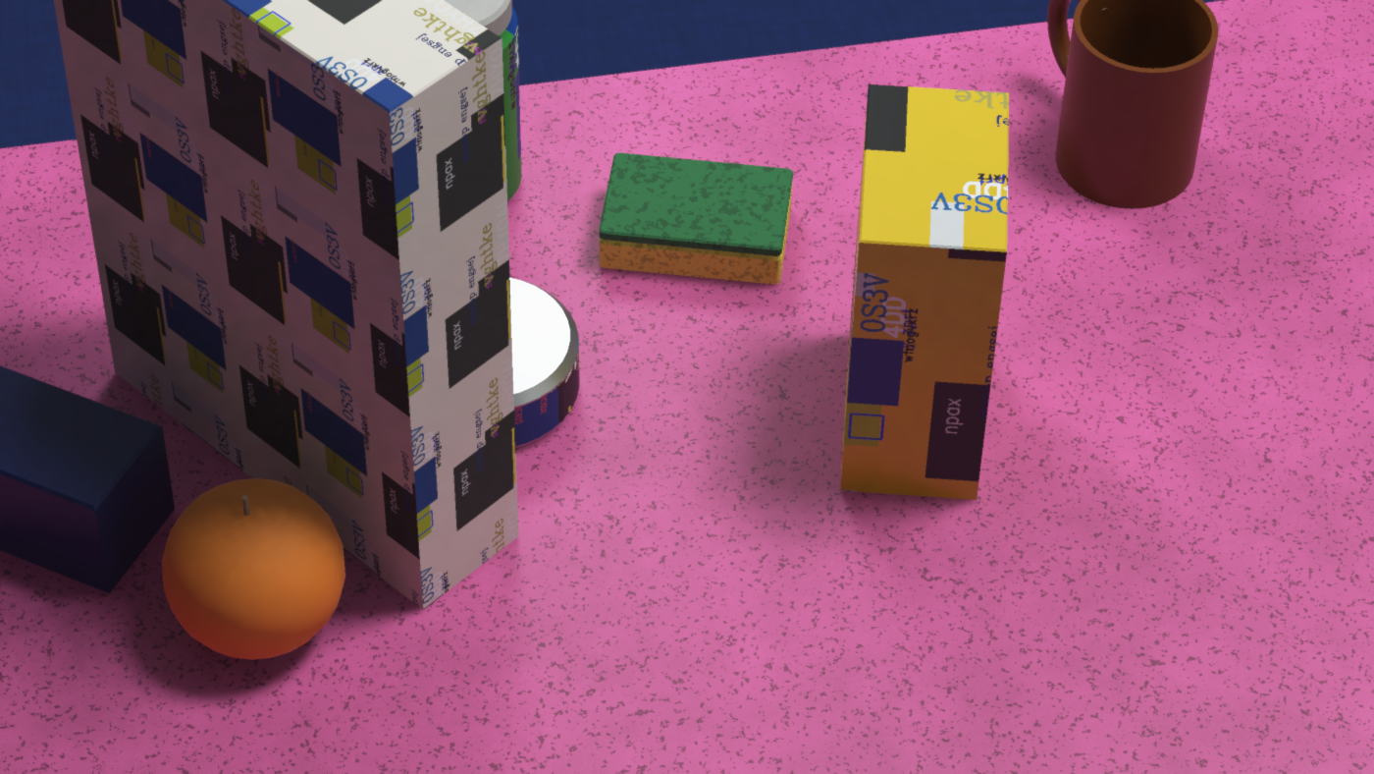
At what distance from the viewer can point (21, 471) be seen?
1372mm

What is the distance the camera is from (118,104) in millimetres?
1338

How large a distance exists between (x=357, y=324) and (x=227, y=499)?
107mm

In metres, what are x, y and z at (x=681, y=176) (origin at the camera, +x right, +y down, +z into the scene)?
(-0.003, -0.101, 1.549)

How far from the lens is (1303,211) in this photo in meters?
1.576

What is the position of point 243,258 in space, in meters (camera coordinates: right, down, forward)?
(-0.182, -0.053, 1.334)

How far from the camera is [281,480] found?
1426mm

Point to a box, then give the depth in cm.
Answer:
[925,290], 135.1 cm

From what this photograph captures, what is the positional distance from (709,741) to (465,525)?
0.141 m

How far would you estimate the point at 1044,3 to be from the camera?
2788 mm

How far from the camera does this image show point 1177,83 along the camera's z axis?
1.520 metres

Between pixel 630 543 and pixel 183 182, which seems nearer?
pixel 183 182

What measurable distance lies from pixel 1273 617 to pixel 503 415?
1.129 feet

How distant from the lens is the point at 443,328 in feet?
4.235

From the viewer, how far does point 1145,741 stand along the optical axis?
1.355 meters

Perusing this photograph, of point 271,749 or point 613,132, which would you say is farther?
point 613,132

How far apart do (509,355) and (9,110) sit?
1.436m
